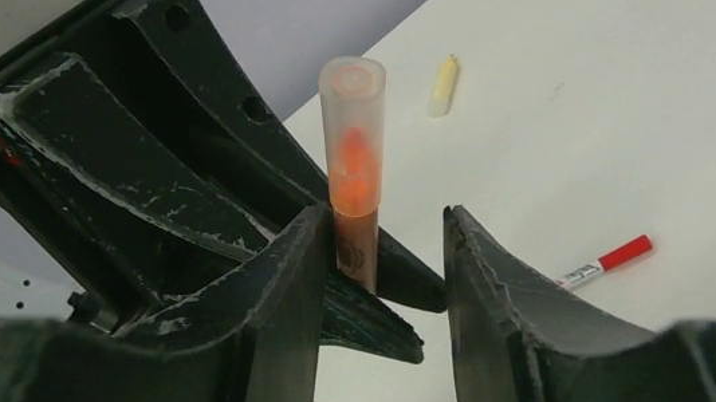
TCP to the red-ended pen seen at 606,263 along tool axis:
13.1 centimeters
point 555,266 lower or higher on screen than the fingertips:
Lower
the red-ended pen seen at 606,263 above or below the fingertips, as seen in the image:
Below
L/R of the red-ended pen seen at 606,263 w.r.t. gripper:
Right
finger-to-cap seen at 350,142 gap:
3.8 centimeters
